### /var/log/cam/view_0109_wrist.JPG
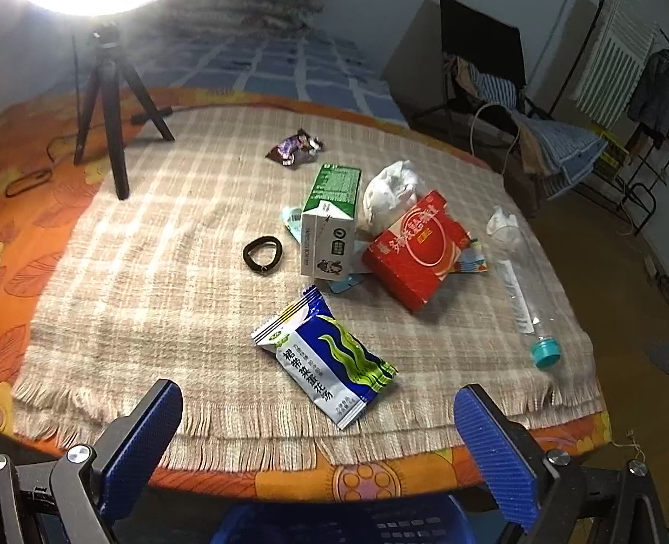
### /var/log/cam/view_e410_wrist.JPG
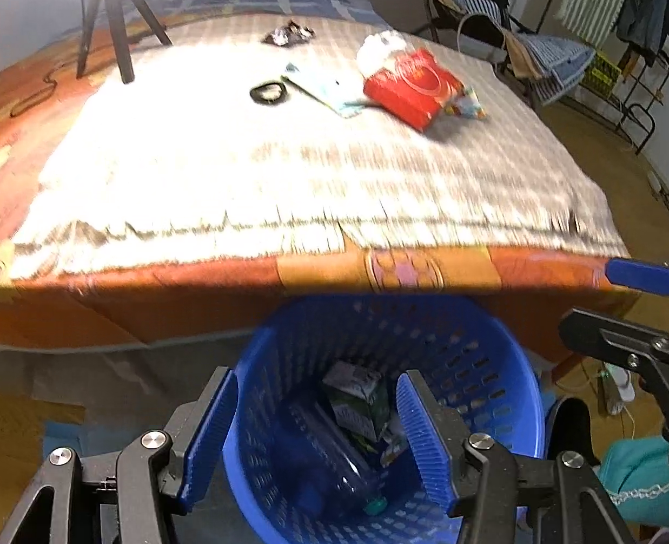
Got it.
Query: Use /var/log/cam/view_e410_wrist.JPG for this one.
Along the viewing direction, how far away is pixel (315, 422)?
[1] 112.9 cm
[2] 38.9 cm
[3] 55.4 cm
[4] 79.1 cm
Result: 2
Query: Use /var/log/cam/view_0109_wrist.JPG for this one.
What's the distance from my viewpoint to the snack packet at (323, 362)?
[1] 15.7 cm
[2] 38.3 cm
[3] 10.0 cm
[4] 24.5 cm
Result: 4
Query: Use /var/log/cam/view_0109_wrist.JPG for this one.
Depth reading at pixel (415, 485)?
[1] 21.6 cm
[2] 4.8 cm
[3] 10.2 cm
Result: 1
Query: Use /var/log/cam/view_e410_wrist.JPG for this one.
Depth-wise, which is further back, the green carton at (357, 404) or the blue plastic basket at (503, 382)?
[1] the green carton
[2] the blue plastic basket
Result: 1
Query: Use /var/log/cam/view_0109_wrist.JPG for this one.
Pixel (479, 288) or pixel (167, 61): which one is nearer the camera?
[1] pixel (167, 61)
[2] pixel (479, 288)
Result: 2
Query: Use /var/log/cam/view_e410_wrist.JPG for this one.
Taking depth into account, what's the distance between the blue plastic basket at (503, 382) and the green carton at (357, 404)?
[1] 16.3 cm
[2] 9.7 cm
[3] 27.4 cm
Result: 1
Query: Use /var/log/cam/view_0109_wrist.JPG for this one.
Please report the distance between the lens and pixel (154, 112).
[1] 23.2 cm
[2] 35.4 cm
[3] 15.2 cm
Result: 2
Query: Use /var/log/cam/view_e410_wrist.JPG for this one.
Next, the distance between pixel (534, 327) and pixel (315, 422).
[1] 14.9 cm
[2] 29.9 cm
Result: 2
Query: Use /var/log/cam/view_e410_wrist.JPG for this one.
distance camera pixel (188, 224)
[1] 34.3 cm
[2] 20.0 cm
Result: 2
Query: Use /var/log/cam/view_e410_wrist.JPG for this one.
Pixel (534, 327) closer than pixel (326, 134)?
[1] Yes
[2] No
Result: 2
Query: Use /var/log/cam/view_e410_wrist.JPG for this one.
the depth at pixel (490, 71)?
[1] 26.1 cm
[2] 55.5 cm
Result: 2
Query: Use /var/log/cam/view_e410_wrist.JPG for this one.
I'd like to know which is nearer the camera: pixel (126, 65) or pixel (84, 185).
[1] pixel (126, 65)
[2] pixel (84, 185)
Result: 2
